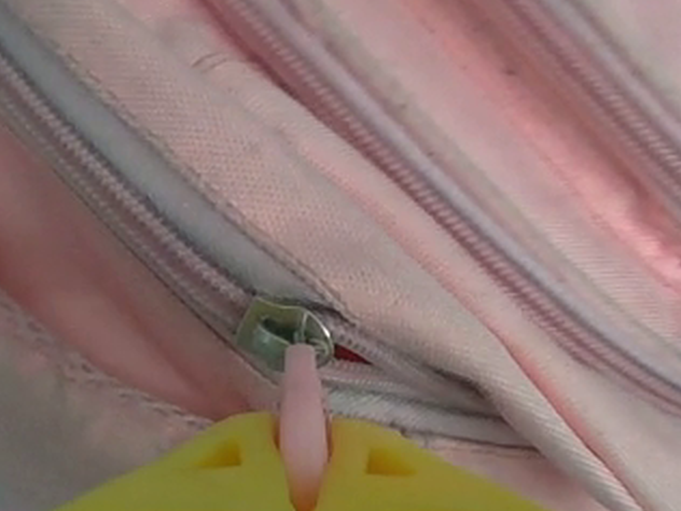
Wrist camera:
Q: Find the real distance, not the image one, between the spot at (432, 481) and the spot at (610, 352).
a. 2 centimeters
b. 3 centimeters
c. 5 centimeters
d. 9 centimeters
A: d. 9 centimeters
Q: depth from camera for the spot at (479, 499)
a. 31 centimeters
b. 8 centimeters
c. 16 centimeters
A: b. 8 centimeters
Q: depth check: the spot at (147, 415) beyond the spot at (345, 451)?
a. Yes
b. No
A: a. Yes
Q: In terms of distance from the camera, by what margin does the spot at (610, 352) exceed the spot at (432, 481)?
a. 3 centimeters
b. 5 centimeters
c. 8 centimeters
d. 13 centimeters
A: c. 8 centimeters
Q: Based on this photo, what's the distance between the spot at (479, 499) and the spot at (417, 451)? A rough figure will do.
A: 1 centimeter
